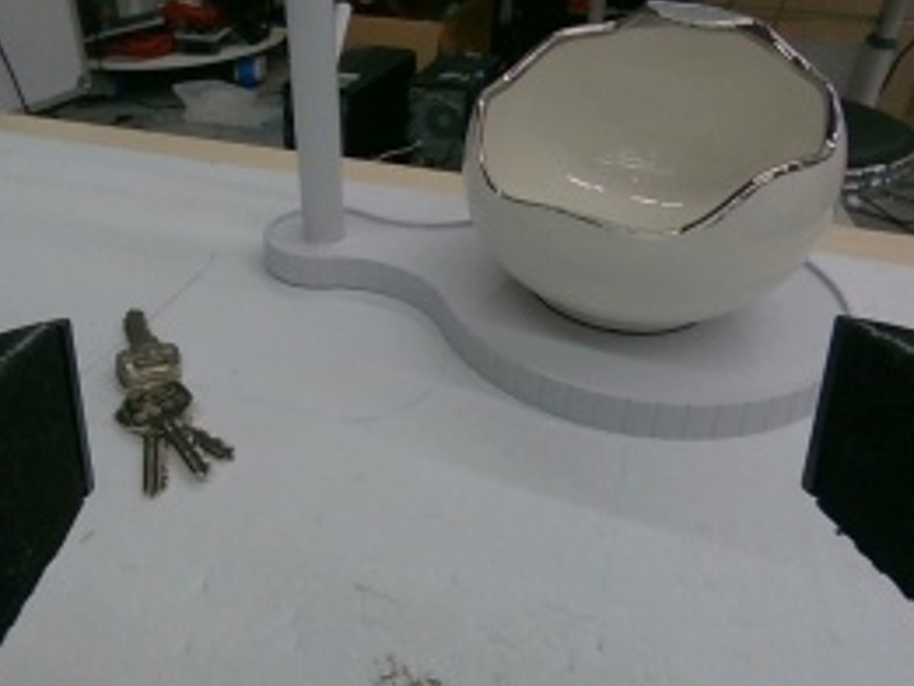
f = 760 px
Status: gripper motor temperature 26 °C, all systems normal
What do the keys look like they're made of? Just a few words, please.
Worn metal
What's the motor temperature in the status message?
The gripper motor temperature is 26 °C.
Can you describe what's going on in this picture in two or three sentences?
A shiny cream bowl with a wavy metallic rim sits on a curvy pale stand with an upright post, on a white work surface. A bunch of keys lies to the left, and dark gripper jaws show at both sides. Behind the table is a cluttered area with dark boxes and other equipment.
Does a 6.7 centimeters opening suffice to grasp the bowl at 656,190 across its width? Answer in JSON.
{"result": false}
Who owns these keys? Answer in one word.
Unknown
